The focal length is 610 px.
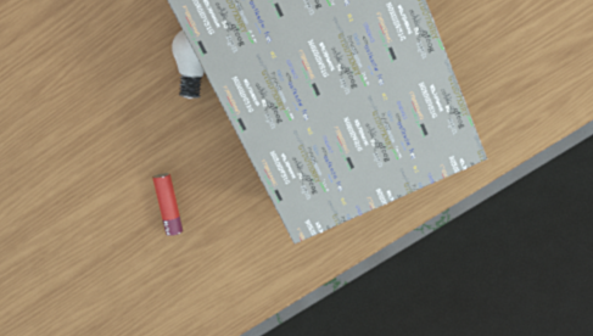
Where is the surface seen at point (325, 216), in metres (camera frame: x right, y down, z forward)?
(0.020, 0.033, 0.417)

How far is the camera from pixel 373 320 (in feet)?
3.49

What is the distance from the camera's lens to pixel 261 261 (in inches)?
20.69

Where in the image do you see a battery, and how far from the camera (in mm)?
(167, 203), 501 mm

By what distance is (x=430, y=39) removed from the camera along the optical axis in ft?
1.26

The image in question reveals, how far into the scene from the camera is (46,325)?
0.55 meters

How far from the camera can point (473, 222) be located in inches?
45.80

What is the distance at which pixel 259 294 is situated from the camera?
1.750 feet

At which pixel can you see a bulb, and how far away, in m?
(188, 67), 0.462 m

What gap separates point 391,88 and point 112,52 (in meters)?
0.23

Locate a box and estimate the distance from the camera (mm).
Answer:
[324,65], 393 mm

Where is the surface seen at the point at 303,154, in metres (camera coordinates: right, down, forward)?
(0.005, -0.009, 0.407)

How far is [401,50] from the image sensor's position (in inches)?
15.28

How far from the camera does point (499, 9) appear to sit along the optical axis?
0.47 metres
